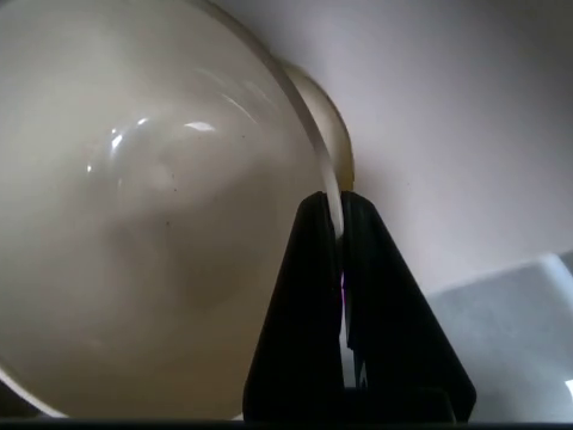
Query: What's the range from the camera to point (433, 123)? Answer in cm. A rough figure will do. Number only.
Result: 16
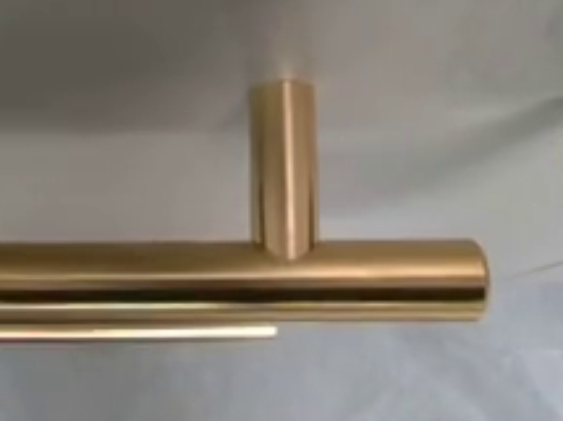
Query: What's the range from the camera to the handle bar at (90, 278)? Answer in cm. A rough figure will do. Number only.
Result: 14
